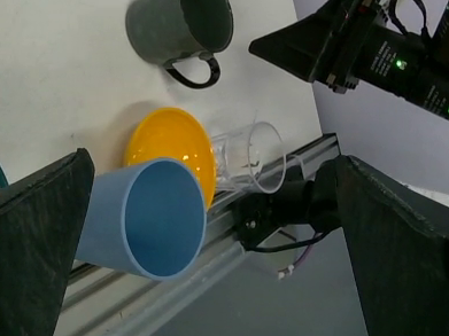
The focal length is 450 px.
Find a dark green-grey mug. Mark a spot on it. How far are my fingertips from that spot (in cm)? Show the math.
Where the fingertips would meet: pixel (212, 161), depth ≈ 14.9 cm
Dark green-grey mug: pixel (182, 20), depth ≈ 44.4 cm
Ahead = object depth - fingertip depth = 44.4 - 14.9 = 29.5 cm
Right of the fingertips ≈ -4.2 cm
Down from the fingertips ≈ -10.5 cm
Straight-line distance = √(ahead² + right² + down²) = √(29.5² + (-4.2)² + (-10.5)²) = 31.6 cm
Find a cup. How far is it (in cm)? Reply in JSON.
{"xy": [144, 231], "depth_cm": 36.3}
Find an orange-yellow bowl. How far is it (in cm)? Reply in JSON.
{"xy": [169, 133], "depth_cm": 47.8}
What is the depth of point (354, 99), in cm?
87.5
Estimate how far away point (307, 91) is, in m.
0.844
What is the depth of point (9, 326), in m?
0.096
